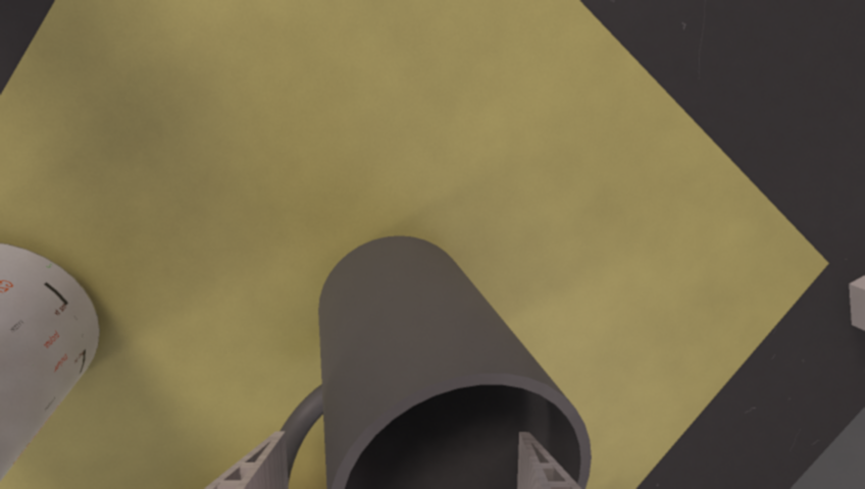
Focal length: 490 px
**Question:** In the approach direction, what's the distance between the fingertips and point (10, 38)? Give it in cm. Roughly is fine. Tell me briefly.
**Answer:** Point (10, 38): 4 cm.

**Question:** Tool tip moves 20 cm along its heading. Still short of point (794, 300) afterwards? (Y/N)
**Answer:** N

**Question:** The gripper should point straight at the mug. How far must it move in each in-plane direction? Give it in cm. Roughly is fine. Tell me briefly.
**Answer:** Move the gripper 0 cm right and 3 cm up.

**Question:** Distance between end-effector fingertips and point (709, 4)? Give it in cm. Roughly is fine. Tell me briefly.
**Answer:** Something like 22 cm.

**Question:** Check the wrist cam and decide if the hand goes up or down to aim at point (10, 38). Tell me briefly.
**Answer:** It has to go up to point at point (10, 38).

